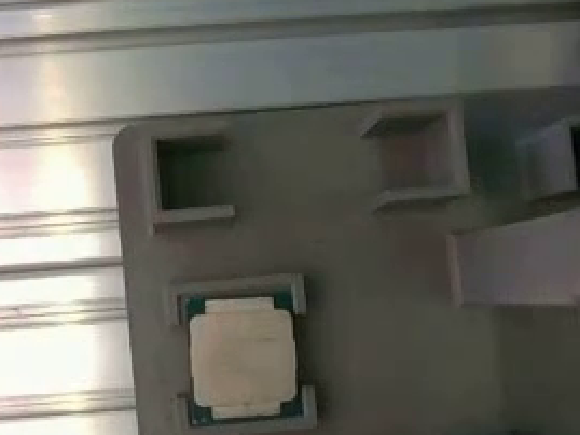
Query: 10 in — is the cpu @ column 242, row 360 closer than that to the camera?
Result: No
Query: Estimate the camera's range to the surface at column 208, row 136. In inches, please. Digits only.
Result: 13.6
Query: What's the depth of the surface at column 177, row 59 in this frame, in inches? Digits only.
Result: 14.8
Query: In this picture, how far from the camera is the surface at column 436, row 296, in inches? Digits only.
Result: 14.8
Query: Report the depth value at the grey fixture @ column 399, row 371. In inches, please. Digits only.
Result: 14.6
Query: Not the pixel distance, the real one: how far is the surface at column 208, row 136 from the cpu @ column 242, row 360, in inches? Digits only.
Result: 3.6
Query: camera to the surface at column 458, row 414 distance pls
In inches, please. Digits only.
Result: 14.6
